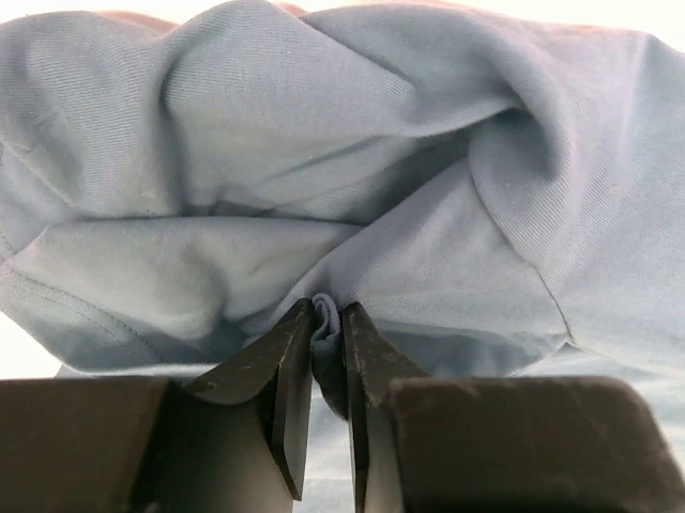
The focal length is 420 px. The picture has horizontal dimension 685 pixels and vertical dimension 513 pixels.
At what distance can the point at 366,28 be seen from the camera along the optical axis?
4.33 inches

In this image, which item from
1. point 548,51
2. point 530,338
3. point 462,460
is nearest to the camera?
point 462,460

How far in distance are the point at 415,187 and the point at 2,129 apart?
0.391ft

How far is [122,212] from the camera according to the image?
0.131 meters

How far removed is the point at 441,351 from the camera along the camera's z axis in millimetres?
164

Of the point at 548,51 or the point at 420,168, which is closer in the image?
the point at 548,51

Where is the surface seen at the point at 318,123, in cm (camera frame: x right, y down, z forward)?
(-0.7, -3.8, 11.6)

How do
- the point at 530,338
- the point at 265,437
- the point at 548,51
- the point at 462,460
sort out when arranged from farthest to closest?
the point at 530,338, the point at 548,51, the point at 265,437, the point at 462,460

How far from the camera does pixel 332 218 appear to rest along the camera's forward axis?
0.470ft

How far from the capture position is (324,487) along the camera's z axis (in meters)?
0.220

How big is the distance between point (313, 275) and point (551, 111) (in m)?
0.083

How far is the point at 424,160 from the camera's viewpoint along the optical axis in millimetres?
133

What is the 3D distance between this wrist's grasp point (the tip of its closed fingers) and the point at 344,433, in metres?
0.073

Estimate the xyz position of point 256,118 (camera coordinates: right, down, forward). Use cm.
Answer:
(-2.4, -4.0, 11.5)

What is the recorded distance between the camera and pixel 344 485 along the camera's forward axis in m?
0.218

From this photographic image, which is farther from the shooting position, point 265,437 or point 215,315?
point 215,315

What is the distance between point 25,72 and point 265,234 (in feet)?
0.252

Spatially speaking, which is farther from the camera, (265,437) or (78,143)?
(78,143)

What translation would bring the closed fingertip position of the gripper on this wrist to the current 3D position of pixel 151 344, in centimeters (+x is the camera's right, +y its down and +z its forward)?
(-6.9, 1.6, 1.2)

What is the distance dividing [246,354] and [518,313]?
0.318 ft

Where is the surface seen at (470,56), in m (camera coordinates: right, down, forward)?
(0.032, -0.053, 0.107)

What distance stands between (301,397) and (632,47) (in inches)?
4.99

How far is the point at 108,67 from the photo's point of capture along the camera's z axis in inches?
4.22

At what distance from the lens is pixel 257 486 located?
0.066 m

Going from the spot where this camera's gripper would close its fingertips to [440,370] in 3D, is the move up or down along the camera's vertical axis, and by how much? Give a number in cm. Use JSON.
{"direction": "down", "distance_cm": 2.6}

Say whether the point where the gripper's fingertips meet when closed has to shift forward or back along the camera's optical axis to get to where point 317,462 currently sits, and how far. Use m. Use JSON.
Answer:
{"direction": "forward", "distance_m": 0.050}

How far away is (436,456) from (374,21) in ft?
0.363
